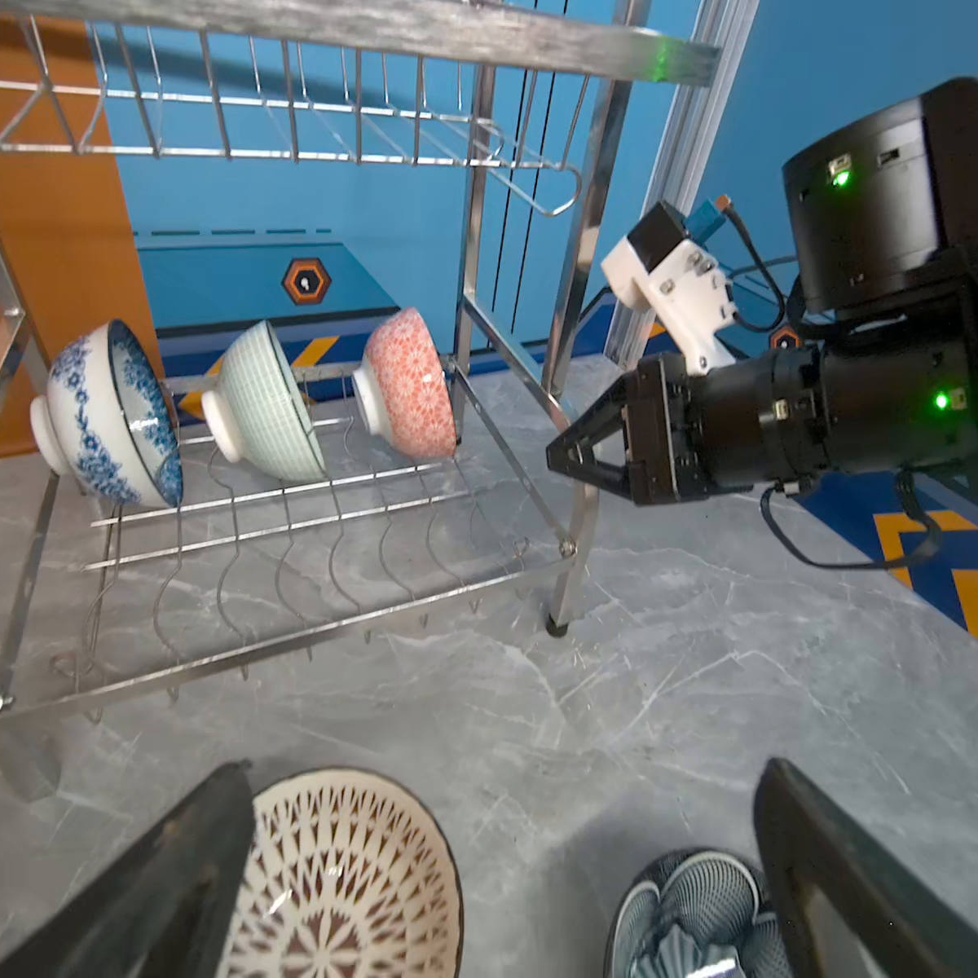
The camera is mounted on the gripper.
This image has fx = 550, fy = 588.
Prompt: Which one is closer up, the reddish-outside bowl at [403, 354] or the white lattice-patterned bowl at [348, 898]?
Response: That's the white lattice-patterned bowl.

Prompt: For my lab report, what is the width of the reddish-outside bowl at [403, 354]?
Response: The reddish-outside bowl at [403, 354]: about 47 millimetres.

Prompt: Give the 3D distance separating the reddish-outside bowl at [403, 354] and the white lattice-patterned bowl at [348, 898].
Response: approx 303 millimetres

